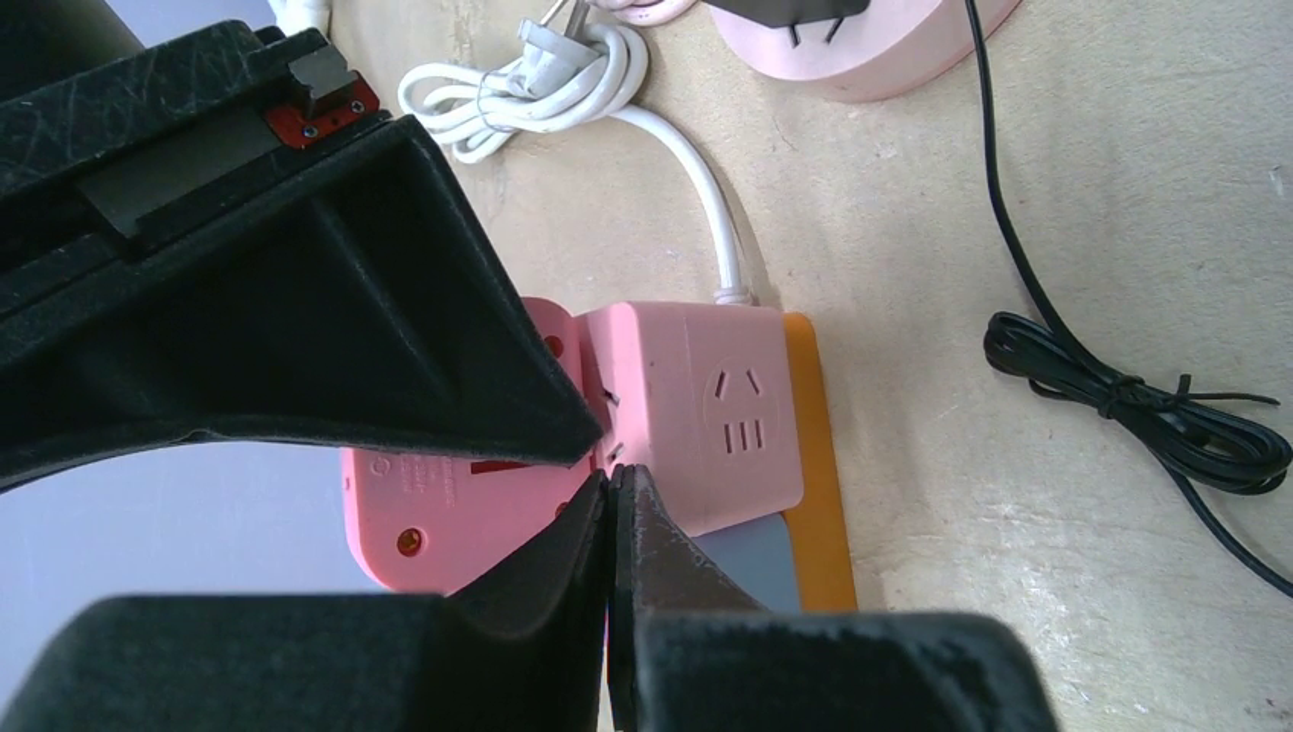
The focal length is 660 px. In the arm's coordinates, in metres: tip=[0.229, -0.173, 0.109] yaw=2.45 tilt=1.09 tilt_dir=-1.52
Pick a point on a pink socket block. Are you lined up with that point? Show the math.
Pink socket block: at (685, 362)
Where the gripper would land if lowered vertically: (721, 457)
Offset right in the image: about -0.008 m
Offset up in the image: about 0.024 m
Image right, in the arm's axes = (cos(yaw), sin(yaw)) = (cos(2.45), sin(2.45)) = (-0.770, 0.638)
Image up, in the arm's axes = (-sin(yaw), cos(yaw)) = (-0.638, -0.770)
Move = offset right * image right + offset up * image up = -0.008 * (-0.770, 0.638) + 0.024 * (-0.638, -0.770) = (-0.009, -0.024) m
Goal = tip + move = (0.229, -0.173) + (-0.009, -0.024) = (0.220, -0.197) m
Length of the move = sqrt((-0.009)^2 + (-0.024)^2) = 0.026 m
Lined up (within 0.02 m)? 0.026 >= 0.02, so no
